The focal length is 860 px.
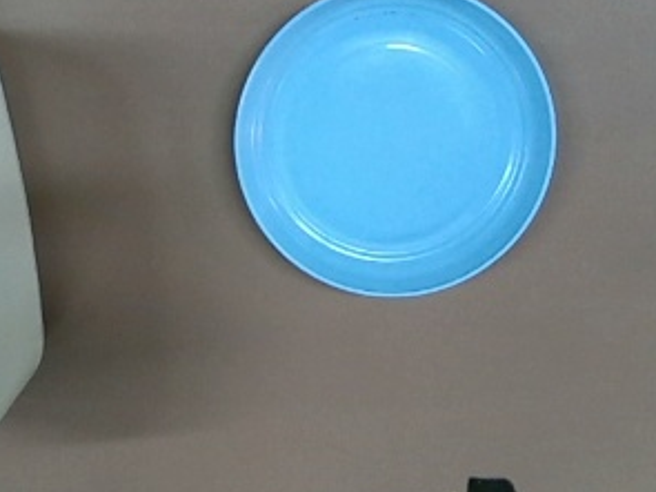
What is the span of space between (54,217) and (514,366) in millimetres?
326

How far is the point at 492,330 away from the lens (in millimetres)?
596

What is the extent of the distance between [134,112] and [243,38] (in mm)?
85

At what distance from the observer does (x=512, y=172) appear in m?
0.551

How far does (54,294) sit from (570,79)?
0.367 m

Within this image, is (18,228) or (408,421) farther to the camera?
(408,421)

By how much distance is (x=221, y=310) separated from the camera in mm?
584

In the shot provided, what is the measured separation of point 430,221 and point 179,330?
0.184 meters

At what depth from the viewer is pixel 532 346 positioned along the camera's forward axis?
23.61 inches

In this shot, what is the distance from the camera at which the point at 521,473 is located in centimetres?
62.5

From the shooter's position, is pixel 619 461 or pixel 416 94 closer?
pixel 416 94

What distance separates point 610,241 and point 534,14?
0.158 meters

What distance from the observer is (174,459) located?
0.613m

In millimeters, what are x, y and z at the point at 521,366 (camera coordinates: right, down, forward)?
(130, 80, 603)

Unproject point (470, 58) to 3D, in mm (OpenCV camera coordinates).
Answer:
(88, -116, 533)

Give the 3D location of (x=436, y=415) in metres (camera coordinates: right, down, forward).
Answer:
(0.074, 0.115, 0.611)

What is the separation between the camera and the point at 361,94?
0.539 meters

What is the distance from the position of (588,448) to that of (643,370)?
67 mm

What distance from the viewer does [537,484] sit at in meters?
0.628

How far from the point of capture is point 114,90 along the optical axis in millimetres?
541

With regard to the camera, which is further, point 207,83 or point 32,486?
point 32,486
